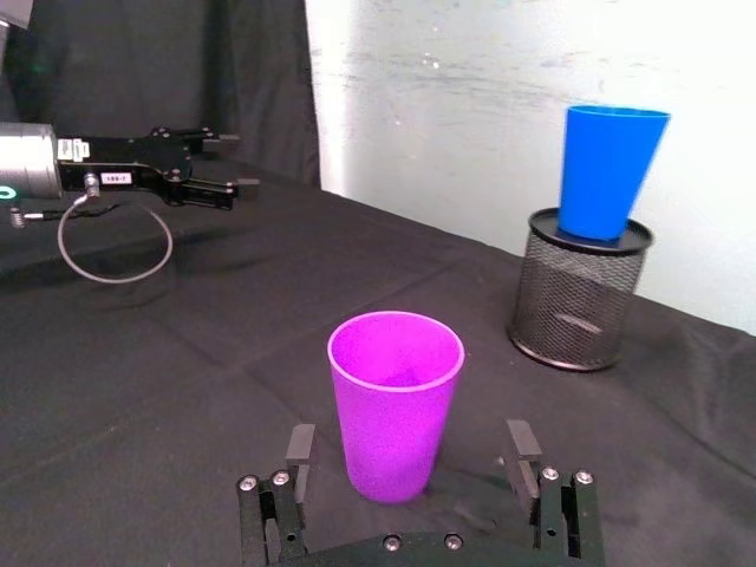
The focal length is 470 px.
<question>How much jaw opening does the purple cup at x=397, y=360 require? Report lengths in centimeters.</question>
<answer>Roughly 5.1 cm.</answer>
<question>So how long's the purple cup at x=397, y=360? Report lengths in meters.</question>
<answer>Best guess, 0.094 m.</answer>
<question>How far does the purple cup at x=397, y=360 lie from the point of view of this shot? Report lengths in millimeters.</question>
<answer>Roughly 252 mm from the viewpoint.</answer>
